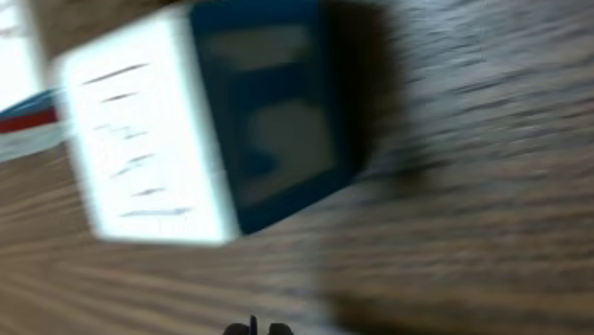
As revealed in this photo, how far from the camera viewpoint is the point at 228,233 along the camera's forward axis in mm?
69

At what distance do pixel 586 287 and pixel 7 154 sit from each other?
0.394ft

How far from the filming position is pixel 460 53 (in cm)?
7.5

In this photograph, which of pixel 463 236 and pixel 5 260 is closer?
pixel 463 236

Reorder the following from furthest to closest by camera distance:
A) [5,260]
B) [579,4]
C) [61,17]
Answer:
[5,260], [61,17], [579,4]

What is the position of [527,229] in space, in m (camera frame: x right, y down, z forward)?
(0.031, 0.008, 0.076)

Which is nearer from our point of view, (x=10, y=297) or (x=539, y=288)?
(x=539, y=288)

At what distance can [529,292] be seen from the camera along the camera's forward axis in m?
0.08

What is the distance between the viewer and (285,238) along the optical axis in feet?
0.34

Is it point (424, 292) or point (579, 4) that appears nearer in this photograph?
point (579, 4)

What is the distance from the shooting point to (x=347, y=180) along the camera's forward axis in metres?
0.09

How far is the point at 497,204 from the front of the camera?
0.08 m

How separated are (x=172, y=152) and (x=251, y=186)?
0.01 metres

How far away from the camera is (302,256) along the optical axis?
0.336 ft

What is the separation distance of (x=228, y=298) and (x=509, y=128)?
0.07 metres

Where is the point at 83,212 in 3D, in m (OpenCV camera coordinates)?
(-0.059, 0.013, 0.148)

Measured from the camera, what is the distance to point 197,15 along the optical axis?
65 mm

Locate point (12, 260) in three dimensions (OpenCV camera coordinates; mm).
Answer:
(-101, 33, 187)

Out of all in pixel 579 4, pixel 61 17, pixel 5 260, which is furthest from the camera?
pixel 5 260

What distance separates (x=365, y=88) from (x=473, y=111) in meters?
0.02

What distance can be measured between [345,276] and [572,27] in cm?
5.3

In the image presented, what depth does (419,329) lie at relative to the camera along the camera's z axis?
9.1 cm
